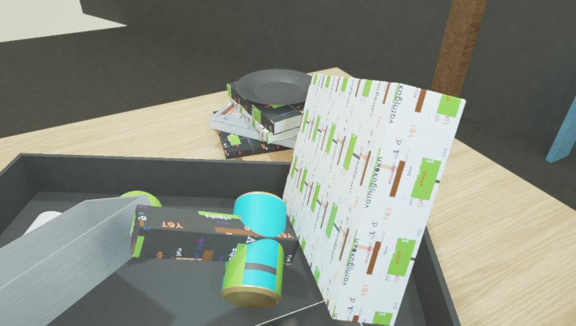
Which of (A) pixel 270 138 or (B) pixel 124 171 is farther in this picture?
(A) pixel 270 138

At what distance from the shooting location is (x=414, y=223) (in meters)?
0.309

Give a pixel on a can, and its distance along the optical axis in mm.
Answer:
(259, 257), 427 mm

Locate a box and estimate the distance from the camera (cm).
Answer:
[197,235], 40.5 cm

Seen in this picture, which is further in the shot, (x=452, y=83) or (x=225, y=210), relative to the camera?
(x=452, y=83)

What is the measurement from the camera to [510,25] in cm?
234.3

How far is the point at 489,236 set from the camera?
0.592m

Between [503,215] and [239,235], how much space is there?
0.443 metres

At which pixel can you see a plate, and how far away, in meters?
(274, 87), 0.757 meters

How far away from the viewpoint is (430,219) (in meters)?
0.619

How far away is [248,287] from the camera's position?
16.05 inches

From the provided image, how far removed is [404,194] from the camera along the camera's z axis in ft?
0.989

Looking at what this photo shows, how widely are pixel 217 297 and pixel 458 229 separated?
1.208 feet

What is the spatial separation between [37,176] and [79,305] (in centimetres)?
26.4

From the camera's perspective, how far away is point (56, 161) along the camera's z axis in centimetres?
61.9

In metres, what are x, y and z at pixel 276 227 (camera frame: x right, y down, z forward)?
(-0.014, 0.074, 0.458)

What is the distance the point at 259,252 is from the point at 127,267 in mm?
214

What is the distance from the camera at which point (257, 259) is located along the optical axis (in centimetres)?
42.5

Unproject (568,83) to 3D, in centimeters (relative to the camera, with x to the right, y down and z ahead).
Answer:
(164.2, -46.7, 232.0)

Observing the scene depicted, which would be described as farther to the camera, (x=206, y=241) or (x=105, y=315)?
(x=105, y=315)
